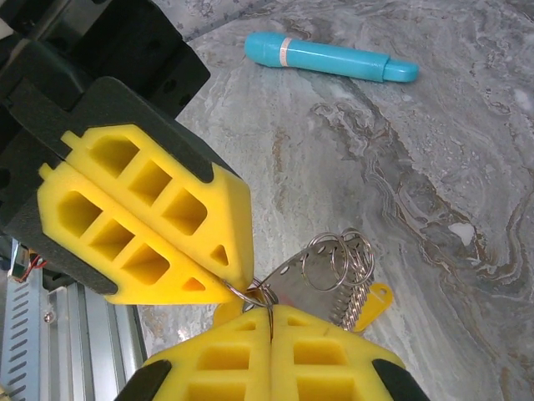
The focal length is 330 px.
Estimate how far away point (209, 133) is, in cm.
42.7
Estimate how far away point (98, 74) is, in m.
0.112
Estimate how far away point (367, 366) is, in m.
0.061
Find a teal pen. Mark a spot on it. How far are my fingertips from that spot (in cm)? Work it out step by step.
Where the fingertips would meet: at (271, 324), depth ≈ 9.3 cm
Teal pen: at (329, 56), depth ≈ 40.8 cm
Ahead = object depth - fingertip depth = 40.8 - 9.3 = 31.5 cm
Right of the fingertips ≈ 7.7 cm
Down from the fingertips ≈ -21.7 cm
Straight-line distance = √(ahead² + right² + down²) = √(31.5² + 7.7² + (-21.7)²) = 39.0 cm
